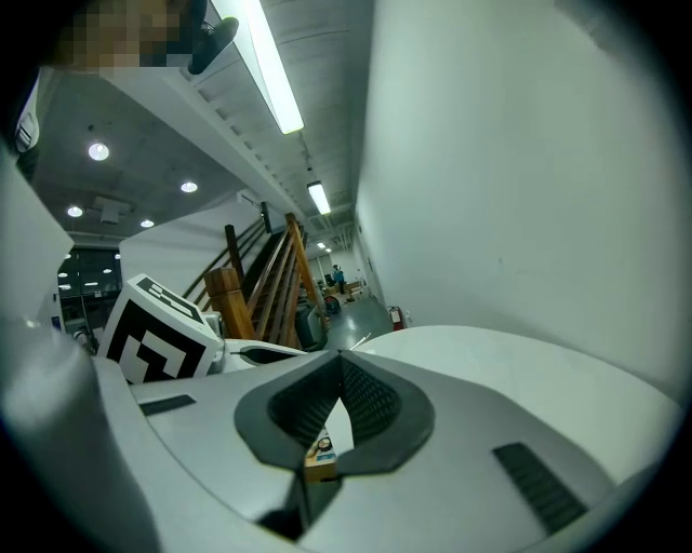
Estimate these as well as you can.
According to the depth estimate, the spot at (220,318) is 13.0 cm from the camera.
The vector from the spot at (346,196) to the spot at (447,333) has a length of 329.9 cm.
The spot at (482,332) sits 42.0 cm from the camera.
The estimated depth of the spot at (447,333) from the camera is 50.8 cm.
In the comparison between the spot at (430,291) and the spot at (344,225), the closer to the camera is the spot at (430,291).
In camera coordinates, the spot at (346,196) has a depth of 323.3 cm.
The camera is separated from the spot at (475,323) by 57.8 cm.
